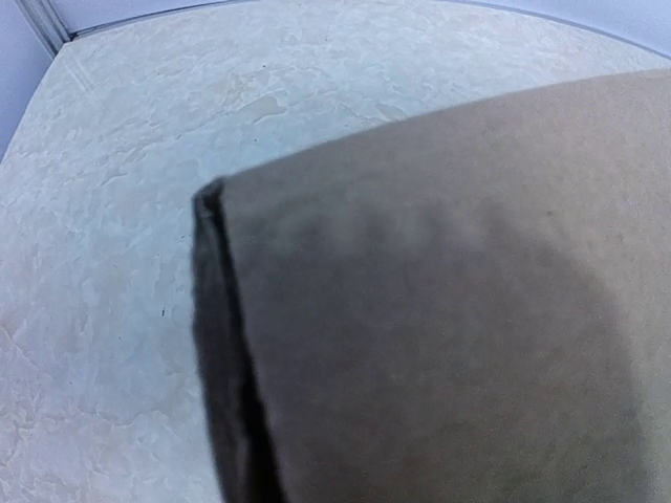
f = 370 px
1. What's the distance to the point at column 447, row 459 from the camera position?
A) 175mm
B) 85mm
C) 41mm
A
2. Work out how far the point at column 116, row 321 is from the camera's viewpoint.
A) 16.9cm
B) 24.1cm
B
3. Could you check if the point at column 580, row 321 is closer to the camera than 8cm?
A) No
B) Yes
A
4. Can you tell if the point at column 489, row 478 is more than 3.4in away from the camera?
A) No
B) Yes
B
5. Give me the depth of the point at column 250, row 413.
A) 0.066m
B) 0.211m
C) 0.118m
B
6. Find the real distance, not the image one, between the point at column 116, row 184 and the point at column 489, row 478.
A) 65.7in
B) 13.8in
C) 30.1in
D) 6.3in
B
